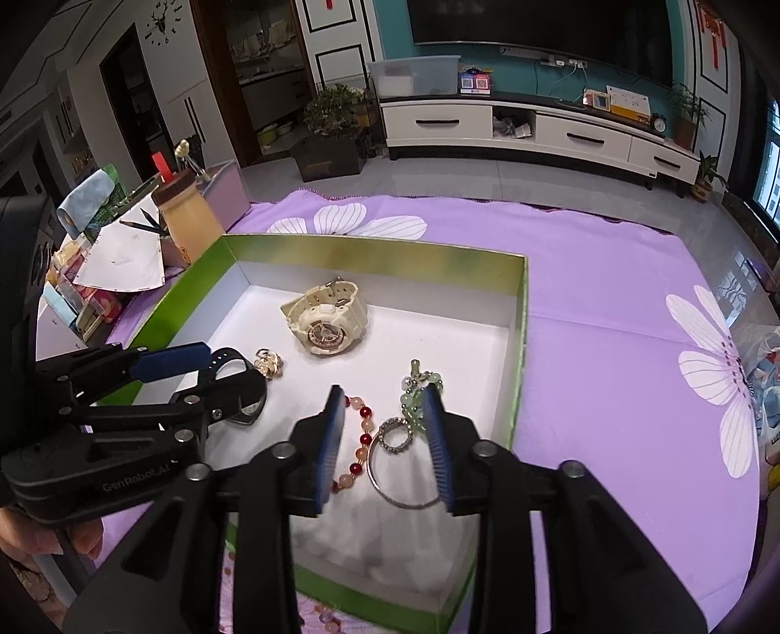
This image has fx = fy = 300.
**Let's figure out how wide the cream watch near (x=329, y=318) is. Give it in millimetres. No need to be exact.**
58

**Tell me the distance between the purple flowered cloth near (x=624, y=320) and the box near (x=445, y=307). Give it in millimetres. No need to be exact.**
172

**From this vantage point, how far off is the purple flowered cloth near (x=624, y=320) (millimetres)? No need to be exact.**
209

